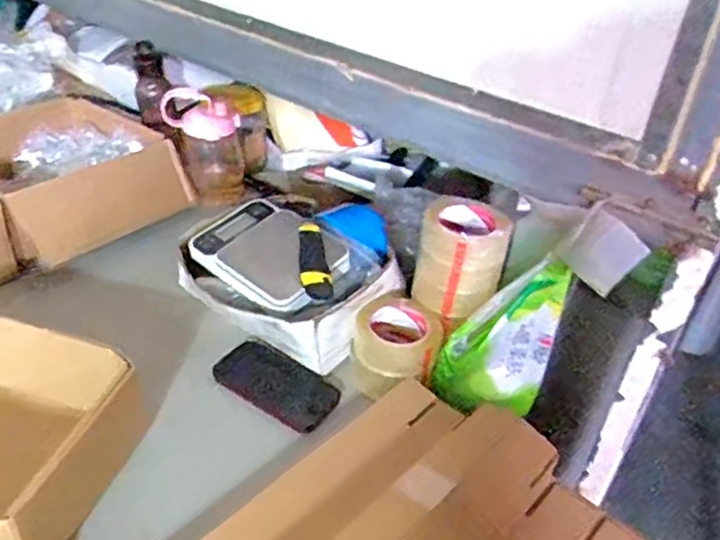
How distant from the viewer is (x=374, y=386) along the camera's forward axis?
0.862m

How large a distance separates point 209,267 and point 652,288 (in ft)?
1.904

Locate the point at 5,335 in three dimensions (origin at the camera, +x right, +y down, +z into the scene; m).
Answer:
(-0.457, 0.085, 0.844)

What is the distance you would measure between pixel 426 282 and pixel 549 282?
0.161 meters

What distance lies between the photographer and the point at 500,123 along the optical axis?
80.3 centimetres

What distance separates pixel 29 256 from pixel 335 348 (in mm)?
499

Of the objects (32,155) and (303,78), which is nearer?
(303,78)

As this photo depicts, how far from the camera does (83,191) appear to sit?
3.396 ft

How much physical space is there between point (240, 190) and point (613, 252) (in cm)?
74.8

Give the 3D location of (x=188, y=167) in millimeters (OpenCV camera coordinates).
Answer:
(-313, -188, 1194)

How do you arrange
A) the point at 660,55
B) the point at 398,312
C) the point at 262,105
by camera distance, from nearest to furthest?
the point at 660,55 < the point at 398,312 < the point at 262,105

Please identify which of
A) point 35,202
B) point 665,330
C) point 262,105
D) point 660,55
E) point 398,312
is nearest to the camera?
point 660,55

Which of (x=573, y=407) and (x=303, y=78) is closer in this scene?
(x=573, y=407)

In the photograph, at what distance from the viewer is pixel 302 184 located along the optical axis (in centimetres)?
136.5

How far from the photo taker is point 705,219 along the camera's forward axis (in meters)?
0.719

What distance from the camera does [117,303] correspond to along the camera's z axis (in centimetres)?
101.1

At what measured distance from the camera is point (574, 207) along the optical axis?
77.8cm

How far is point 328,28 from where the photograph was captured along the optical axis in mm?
1287

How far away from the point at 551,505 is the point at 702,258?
1.043 feet

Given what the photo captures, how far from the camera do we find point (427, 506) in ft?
2.059

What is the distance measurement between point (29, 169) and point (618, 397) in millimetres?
1085

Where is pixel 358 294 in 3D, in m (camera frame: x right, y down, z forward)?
(-0.002, 0.033, 0.879)

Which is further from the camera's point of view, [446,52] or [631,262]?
[446,52]
